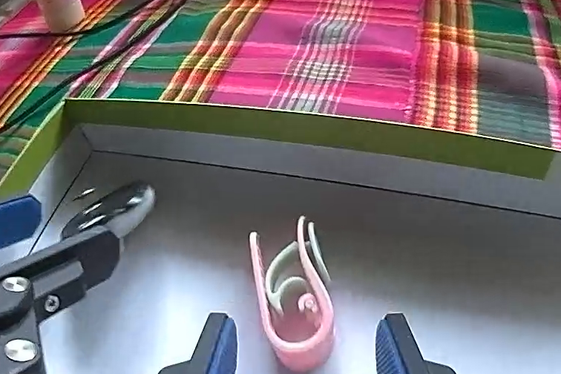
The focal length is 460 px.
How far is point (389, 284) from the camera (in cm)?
15.1
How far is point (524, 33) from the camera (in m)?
0.234
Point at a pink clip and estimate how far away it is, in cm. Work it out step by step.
Position in the image: (298, 329)
Edge pixels: (285, 248), (308, 369)
Apparent span = √((308 - 285)² + (369 - 248)²) = 123 px
Physical span ≈ 3.9 cm
Distance from the camera = focal length · physical span / apparent span = 460 · 3.9 / 123 = 14.6 cm
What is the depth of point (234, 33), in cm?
25.5
